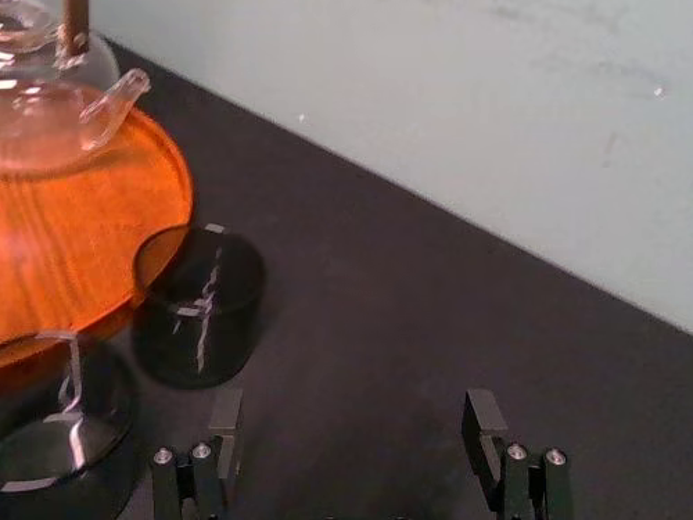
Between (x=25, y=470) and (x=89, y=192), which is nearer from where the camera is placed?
(x=25, y=470)

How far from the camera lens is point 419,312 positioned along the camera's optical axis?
36.9cm

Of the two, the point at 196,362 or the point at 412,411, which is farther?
the point at 412,411

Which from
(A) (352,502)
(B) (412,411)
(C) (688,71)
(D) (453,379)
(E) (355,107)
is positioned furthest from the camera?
(E) (355,107)

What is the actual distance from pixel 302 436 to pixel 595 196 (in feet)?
0.977

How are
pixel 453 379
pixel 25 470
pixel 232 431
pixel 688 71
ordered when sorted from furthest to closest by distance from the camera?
pixel 688 71 > pixel 453 379 > pixel 25 470 > pixel 232 431

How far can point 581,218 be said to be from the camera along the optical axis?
0.441 m

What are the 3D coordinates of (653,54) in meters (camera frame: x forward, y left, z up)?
(0.363, -0.206, 0.138)

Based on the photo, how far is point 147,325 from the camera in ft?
0.850

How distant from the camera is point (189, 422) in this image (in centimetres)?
26.6

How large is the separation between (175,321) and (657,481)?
279 mm

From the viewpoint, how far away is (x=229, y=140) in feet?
1.576

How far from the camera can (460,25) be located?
411 millimetres

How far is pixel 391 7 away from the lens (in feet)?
1.403

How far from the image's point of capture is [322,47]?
0.474 m

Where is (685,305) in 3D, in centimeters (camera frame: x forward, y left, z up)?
(43.9, -27.0, -3.6)

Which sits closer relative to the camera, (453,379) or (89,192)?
(453,379)

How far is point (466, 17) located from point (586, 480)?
32.2cm

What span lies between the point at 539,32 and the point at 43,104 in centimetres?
34.1

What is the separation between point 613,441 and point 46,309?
33.1cm

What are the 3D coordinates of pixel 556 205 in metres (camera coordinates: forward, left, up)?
(0.446, -0.171, 0.044)

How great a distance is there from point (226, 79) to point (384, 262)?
273 mm

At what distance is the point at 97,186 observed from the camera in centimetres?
37.8
